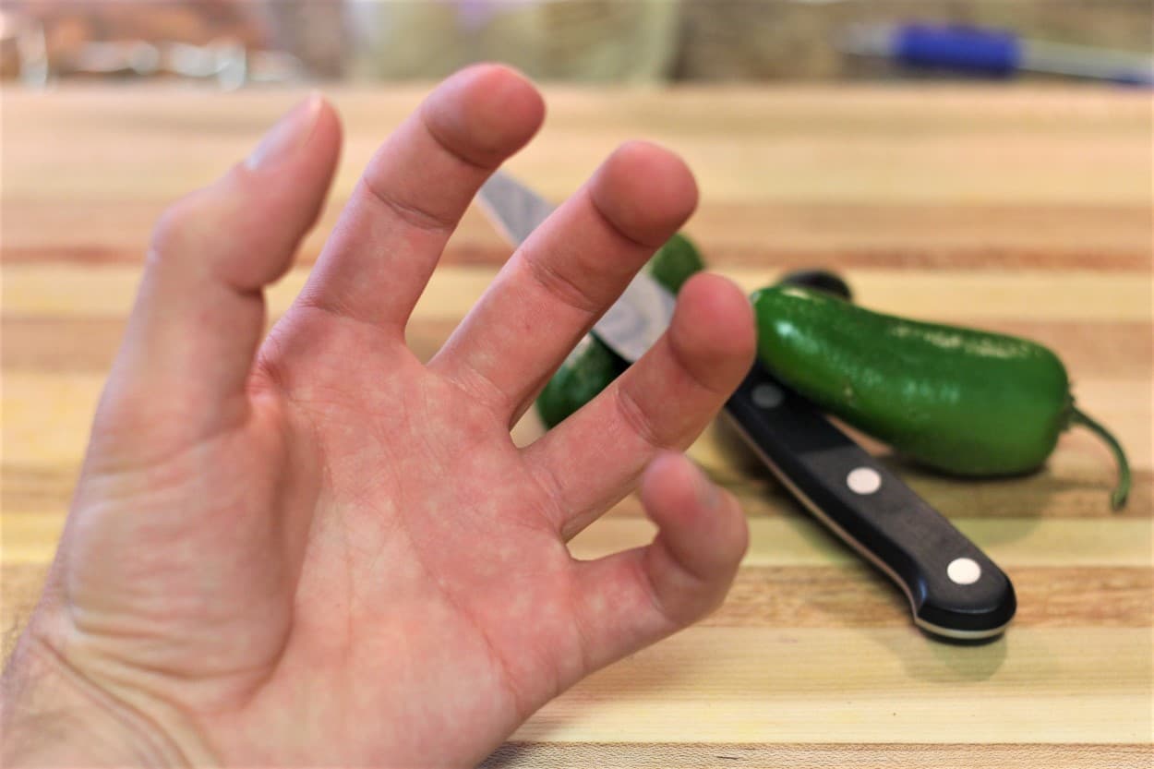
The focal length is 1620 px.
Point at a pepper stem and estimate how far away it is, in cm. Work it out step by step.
Location: (1117, 455)
Opposite edges: (1072, 405), (1125, 502)
Size in the image = √((1125 - 1072)² + (502 - 405)²) = 111 px
Actual size ≈ 2.7 cm
Distance from the camera = focal length × actual size / size in the image = 1620 × 2.7 / 111 = 39.4 cm
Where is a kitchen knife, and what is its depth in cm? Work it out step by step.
Location: (811, 463)
Opposite edges: (488, 181), (1005, 625)
Size in the image = √((1005 - 488)² + (625 - 181)²) = 681 px
Actual size ≈ 15.8 cm
Distance from the camera = focal length × actual size / size in the image = 1620 × 15.8 / 681 = 37.6 cm
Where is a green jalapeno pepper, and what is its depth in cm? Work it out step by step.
Location: (926, 382)
Opposite edges: (760, 323), (1126, 462)
Size in the image = √((1126 - 760)² + (462 - 323)²) = 392 px
Actual size ≈ 9.4 cm
Distance from the camera = focal length × actual size / size in the image = 1620 × 9.4 / 392 = 38.8 cm
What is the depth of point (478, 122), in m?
0.33
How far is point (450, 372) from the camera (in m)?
0.35
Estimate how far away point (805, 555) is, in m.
0.39
